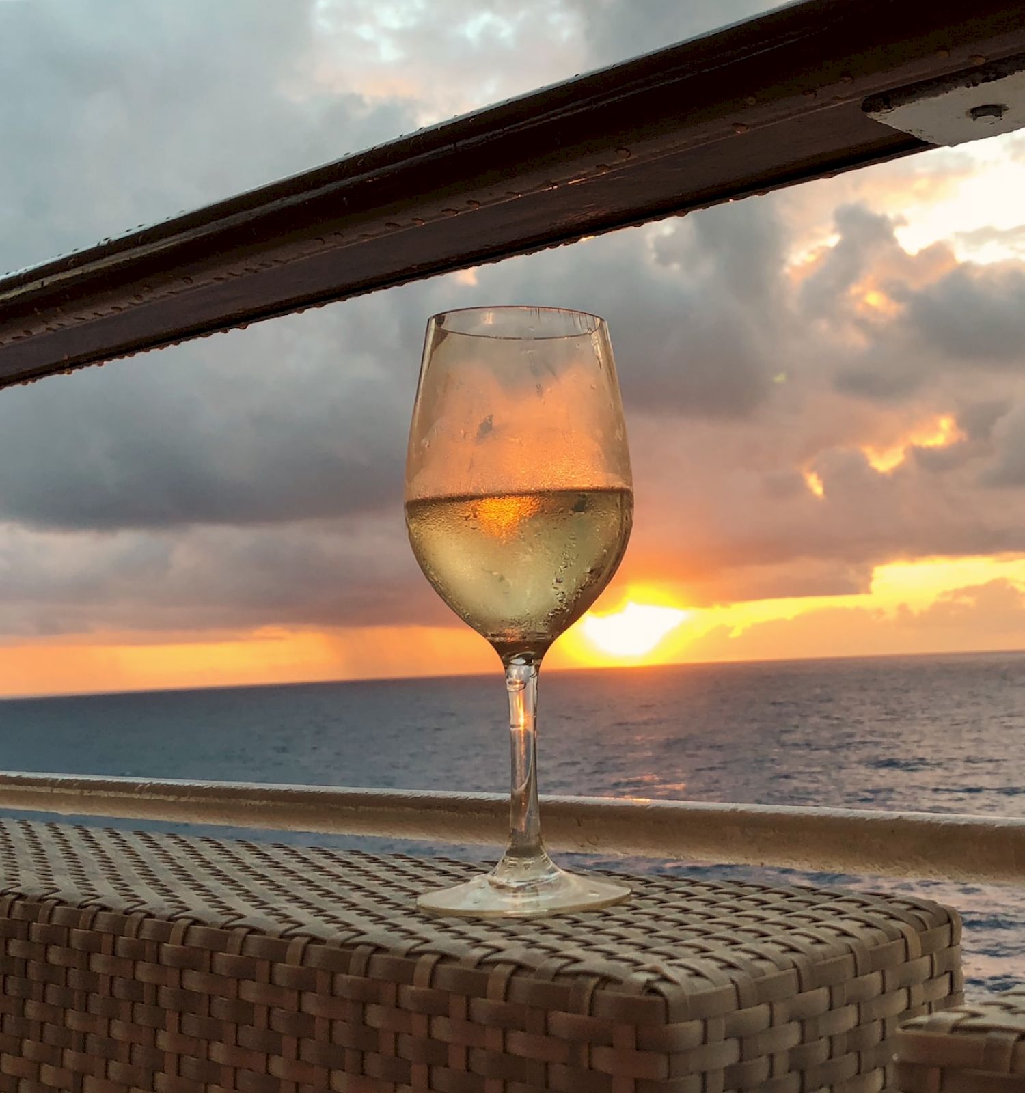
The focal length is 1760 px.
the wine glass at [519, 535] width: 2.9 in
physically larger of the wine glass rim at [520, 309], the wine glass at [519, 535]: the wine glass
the wine glass stem at [523, 764] real width: 0.3 in
the wine glass base at [523, 897] longest visible dimension: 2.7 in
